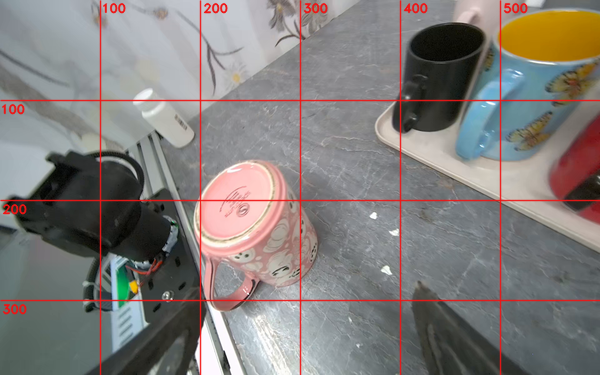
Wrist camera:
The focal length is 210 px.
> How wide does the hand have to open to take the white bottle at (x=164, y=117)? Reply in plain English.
The real-world width of the white bottle at (x=164, y=117) is close to 2.1 inches.
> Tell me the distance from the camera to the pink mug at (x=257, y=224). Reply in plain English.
The estimated depth of the pink mug at (x=257, y=224) from the camera is 6.2 inches.
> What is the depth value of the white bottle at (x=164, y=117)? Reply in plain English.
The distance between the lens and the white bottle at (x=164, y=117) is 16.1 inches.
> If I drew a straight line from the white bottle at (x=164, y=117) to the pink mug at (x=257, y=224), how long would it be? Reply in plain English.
The real-world distance between the white bottle at (x=164, y=117) and the pink mug at (x=257, y=224) is approximately 14.7 inches.
